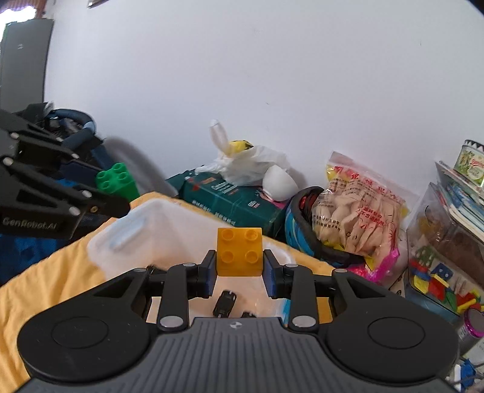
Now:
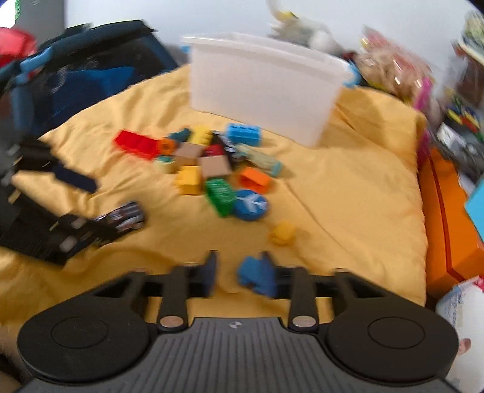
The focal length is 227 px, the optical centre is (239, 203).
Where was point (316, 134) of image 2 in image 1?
hidden
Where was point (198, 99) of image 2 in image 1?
hidden
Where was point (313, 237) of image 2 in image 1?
out of view
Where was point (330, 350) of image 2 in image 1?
on the gripper
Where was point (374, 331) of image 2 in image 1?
on the gripper
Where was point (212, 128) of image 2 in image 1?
hidden
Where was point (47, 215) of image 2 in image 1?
on the gripper
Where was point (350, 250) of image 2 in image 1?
out of view
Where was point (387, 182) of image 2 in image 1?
out of view
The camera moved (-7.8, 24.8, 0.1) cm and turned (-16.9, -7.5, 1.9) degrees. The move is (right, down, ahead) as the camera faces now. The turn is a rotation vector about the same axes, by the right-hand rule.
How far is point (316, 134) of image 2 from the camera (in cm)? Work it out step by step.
Match in image 1: hidden, so can't triangulate
Depth by eye ≈ 32.3 cm
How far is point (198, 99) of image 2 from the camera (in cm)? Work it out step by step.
Match in image 1: hidden, so can't triangulate
Depth by eye ≈ 36.6 cm
